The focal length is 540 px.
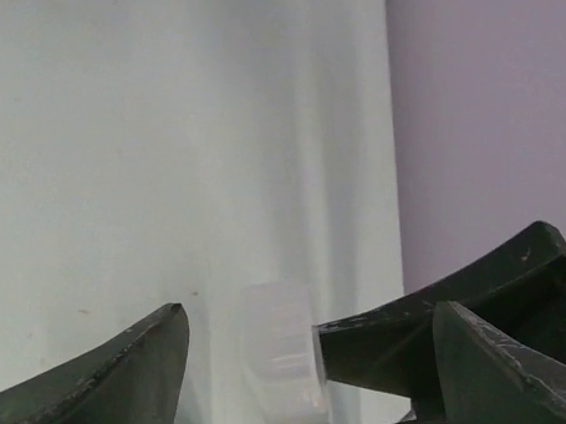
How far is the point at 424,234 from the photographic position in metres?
0.851

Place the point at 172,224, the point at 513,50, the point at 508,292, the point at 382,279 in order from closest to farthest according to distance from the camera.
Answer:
the point at 508,292 → the point at 172,224 → the point at 382,279 → the point at 513,50

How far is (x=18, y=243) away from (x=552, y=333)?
0.268m

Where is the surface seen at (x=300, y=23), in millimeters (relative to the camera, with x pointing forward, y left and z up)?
(586, -20, 201)

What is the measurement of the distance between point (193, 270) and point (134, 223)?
6.6cm

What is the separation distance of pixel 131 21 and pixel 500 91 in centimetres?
59.4

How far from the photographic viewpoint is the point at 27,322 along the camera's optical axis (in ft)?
0.980

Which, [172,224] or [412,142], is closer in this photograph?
[172,224]

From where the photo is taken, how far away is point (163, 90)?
0.403 metres

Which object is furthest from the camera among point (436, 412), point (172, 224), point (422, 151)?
point (422, 151)

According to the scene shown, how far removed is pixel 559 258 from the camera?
0.632 ft

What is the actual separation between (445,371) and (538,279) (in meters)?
0.091

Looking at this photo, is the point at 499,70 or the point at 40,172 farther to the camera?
the point at 499,70

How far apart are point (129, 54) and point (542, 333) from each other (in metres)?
0.313

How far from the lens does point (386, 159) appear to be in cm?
77.0

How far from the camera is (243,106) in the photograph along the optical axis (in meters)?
0.485

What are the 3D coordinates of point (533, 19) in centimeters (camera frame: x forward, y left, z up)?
(76.8, -36.2, 27.8)

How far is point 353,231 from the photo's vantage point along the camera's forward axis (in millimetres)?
660

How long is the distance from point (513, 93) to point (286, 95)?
0.412m

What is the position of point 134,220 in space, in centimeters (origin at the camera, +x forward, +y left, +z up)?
(36.8, 9.9, -0.7)

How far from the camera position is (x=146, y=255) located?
37.4cm

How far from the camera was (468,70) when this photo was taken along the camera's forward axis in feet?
2.676
